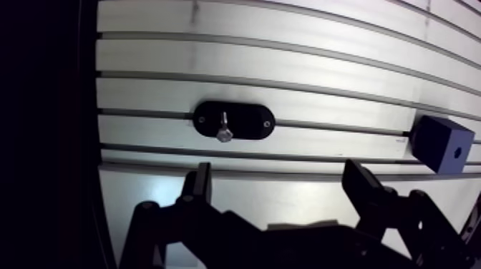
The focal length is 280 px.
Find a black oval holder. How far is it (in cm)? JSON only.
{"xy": [251, 119], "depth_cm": 34.3}
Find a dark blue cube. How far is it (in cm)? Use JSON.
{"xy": [441, 139], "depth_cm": 32.8}
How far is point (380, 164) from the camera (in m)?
0.401
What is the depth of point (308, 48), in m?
0.331
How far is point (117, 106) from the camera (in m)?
0.334
